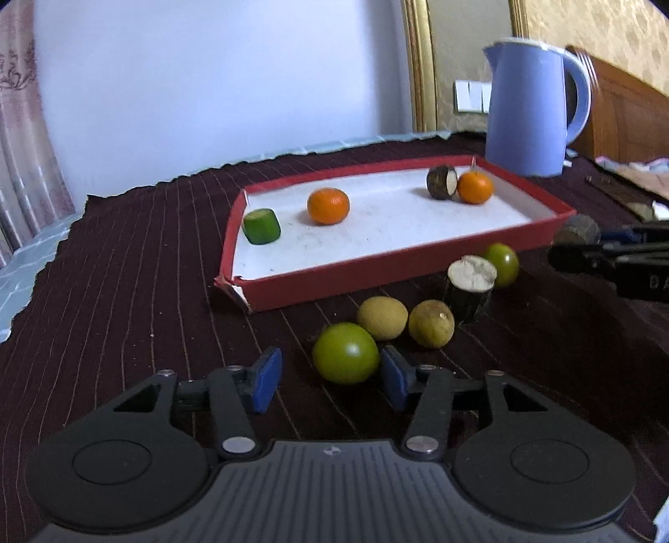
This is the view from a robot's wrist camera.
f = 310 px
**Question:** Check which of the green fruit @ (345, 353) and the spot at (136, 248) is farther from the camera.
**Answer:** That would be the spot at (136, 248).

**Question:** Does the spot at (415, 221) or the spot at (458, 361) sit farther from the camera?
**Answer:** That would be the spot at (415, 221).

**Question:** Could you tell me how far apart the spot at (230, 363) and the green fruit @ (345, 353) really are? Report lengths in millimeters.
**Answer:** 84 millimetres or so.

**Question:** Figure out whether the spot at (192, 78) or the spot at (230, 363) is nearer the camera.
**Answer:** Should be the spot at (230, 363).

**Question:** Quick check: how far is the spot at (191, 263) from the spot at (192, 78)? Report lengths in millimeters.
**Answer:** Close to 766 millimetres.

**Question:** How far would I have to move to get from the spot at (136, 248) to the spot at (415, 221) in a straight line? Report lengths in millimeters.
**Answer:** It's about 330 millimetres.

